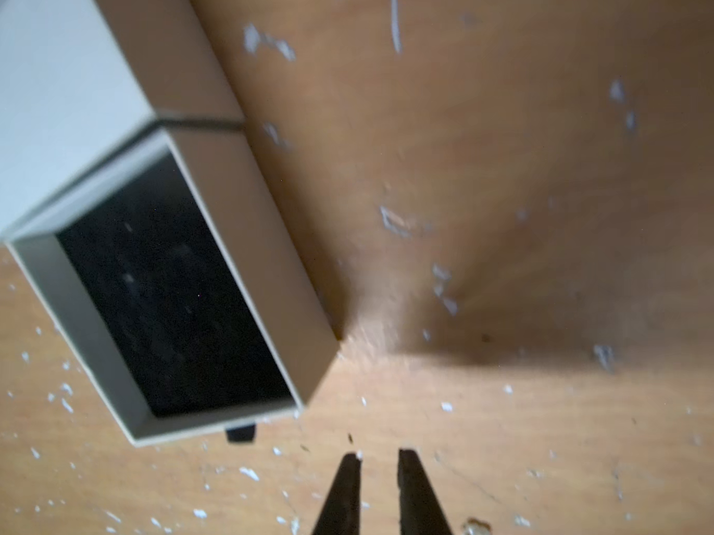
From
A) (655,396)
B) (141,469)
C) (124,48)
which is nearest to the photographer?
(124,48)

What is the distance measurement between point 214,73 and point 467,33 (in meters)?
0.070

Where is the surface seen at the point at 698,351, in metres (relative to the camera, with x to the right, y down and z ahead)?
(0.092, 0.021, 0.091)

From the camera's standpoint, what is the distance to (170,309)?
11.4 cm

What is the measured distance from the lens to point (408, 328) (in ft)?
0.374

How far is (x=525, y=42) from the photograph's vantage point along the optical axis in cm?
8.2

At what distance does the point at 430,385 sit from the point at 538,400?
0.034 m

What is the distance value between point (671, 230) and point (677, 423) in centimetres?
5.5

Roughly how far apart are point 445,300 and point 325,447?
0.259 ft

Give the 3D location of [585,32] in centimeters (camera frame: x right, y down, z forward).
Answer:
(5.2, -5.0, 7.8)

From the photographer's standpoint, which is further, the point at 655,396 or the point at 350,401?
the point at 350,401

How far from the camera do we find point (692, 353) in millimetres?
91

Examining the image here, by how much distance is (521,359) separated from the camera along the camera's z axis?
10.6cm

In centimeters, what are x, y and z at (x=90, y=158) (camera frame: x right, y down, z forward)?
(-6.3, -2.4, 8.6)

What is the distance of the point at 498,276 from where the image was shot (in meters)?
0.100

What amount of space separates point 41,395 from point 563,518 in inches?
9.81

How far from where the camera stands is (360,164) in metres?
0.102

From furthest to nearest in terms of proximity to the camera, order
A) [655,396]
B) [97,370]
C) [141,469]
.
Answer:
[141,469]
[97,370]
[655,396]

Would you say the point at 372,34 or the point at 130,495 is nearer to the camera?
the point at 372,34

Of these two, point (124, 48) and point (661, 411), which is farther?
point (661, 411)

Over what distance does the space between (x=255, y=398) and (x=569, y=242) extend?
0.104 metres

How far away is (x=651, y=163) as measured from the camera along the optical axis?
8.2 centimetres

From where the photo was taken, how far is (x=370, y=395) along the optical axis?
127mm
